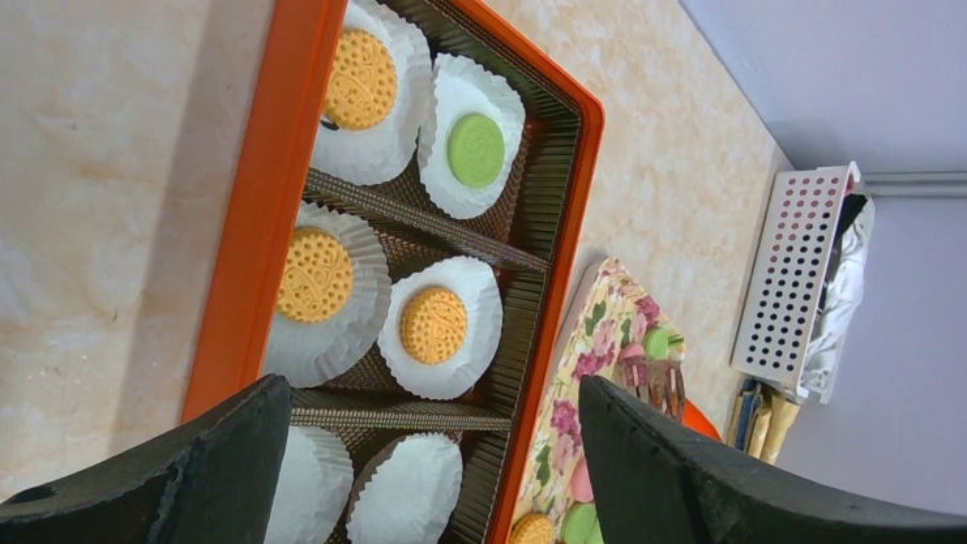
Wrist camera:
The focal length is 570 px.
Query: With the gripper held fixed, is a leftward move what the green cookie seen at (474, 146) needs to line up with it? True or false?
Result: True
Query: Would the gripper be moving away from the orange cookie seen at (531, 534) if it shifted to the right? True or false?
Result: False
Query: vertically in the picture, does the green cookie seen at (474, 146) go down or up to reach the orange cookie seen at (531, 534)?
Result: down
